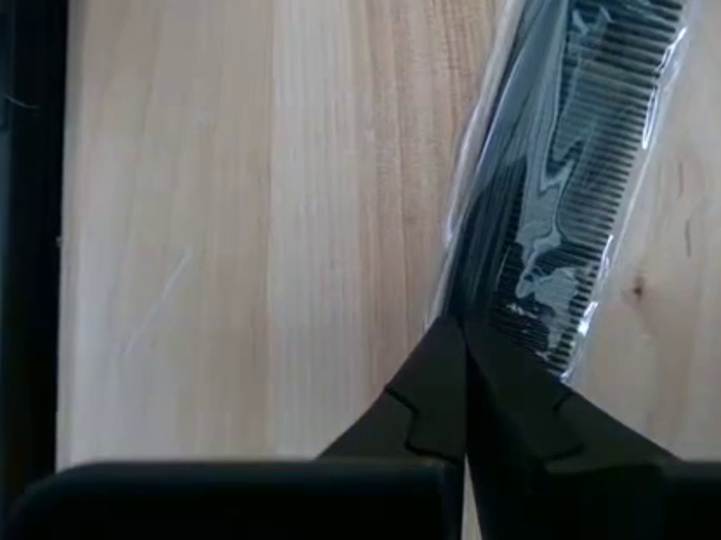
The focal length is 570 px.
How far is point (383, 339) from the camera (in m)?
0.11
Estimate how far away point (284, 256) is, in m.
0.11
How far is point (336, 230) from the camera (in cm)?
11.2
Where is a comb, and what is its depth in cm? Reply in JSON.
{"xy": [600, 23], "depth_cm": 10.4}
